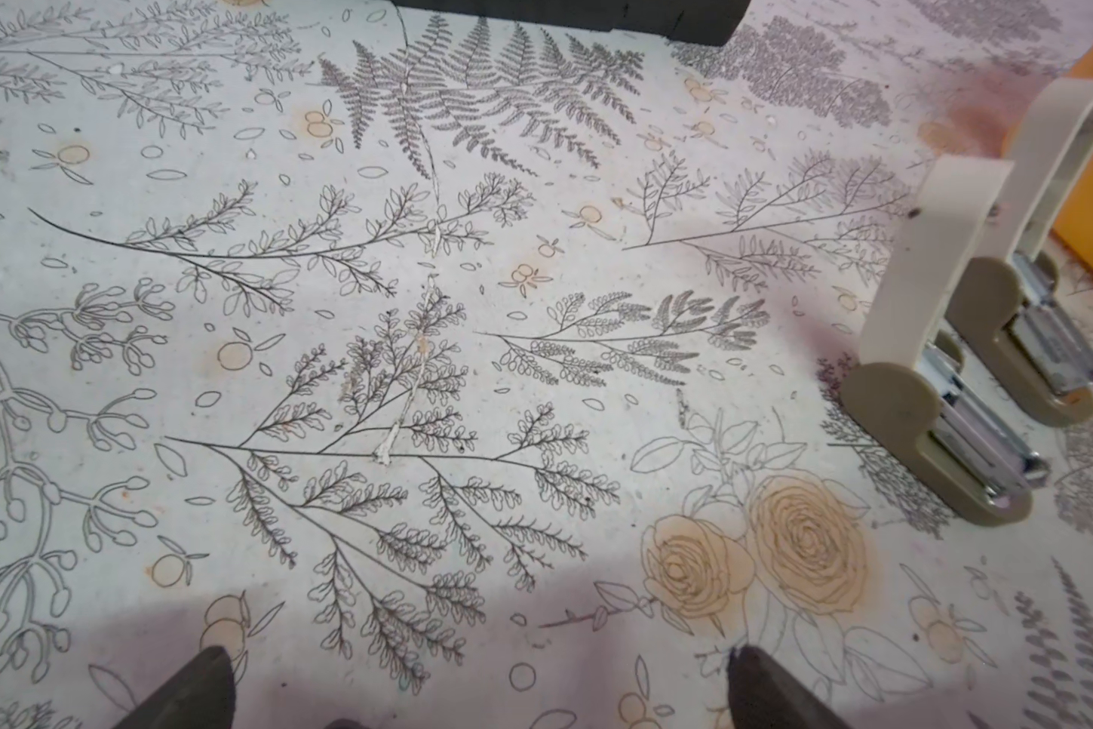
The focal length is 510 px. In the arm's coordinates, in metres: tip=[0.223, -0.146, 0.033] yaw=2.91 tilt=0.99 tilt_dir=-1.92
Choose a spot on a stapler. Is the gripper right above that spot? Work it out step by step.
Stapler: at (1010, 320)
Going straight down, the gripper lands at: (458, 680)
Offset right in the picture ≈ 0.208 m
Offset up in the picture ≈ 0.110 m
Picture right, in the arm's axes = (cos(yaw), sin(yaw)) = (cos(2.91), sin(2.91)) = (-0.973, 0.230)
Picture up, in the arm's axes = (-sin(yaw), cos(yaw)) = (-0.230, -0.973)
Move = offset right * picture right + offset up * picture up = 0.208 * (-0.973, 0.230) + 0.110 * (-0.230, -0.973) = (-0.228, -0.059) m
Target = tip + move = (0.223, -0.146) + (-0.228, -0.059) = (-0.005, -0.205) m
Length of the move = sqrt((-0.228)^2 + (-0.059)^2) = 0.236 m
Lined up (within 0.02 m)? 0.236 >= 0.02, so no
